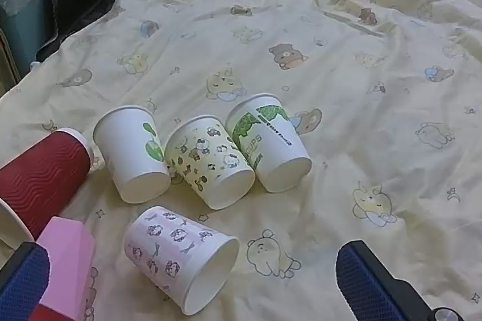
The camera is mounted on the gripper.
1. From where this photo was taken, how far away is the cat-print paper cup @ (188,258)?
About 235 millimeters.
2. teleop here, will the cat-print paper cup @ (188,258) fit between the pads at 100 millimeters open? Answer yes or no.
yes
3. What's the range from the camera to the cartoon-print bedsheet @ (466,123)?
352 millimeters.
